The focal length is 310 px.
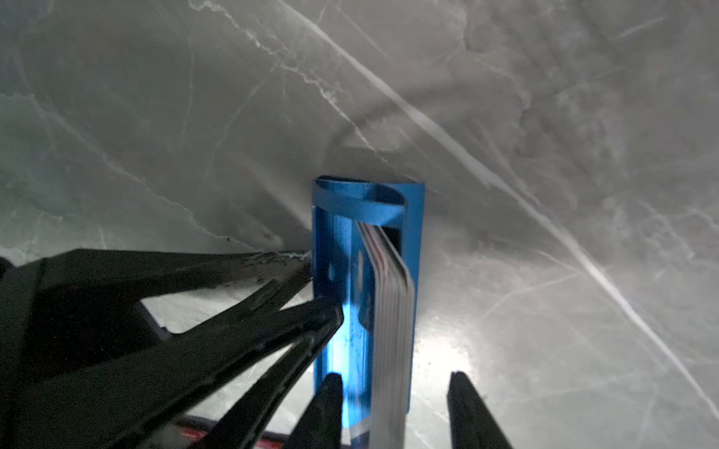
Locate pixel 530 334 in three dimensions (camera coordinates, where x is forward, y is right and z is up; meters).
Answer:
(0.129, 0.074, -0.044)

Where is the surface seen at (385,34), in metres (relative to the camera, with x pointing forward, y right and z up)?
(0.116, 0.011, 0.068)

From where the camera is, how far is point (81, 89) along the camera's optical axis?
0.155 meters

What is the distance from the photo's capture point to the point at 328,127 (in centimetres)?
13.0

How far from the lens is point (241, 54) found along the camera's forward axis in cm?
13.2

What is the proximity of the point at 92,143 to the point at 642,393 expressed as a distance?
0.896 ft

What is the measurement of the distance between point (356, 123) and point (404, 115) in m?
0.020

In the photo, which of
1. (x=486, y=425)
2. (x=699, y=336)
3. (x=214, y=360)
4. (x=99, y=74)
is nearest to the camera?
(x=486, y=425)

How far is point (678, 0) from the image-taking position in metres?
0.091

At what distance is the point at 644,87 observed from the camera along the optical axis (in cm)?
9.9

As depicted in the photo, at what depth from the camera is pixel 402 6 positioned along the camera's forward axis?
0.112 metres

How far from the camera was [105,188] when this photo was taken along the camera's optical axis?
0.166 m

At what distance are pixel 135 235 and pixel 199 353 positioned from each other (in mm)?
106

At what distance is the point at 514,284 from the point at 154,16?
7.36 inches

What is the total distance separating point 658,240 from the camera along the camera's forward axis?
0.356 ft

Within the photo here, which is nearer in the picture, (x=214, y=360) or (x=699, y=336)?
(x=214, y=360)

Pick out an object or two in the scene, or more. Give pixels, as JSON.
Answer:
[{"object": "credit cards", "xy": [392, 327]}]

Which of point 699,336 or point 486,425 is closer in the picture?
point 486,425
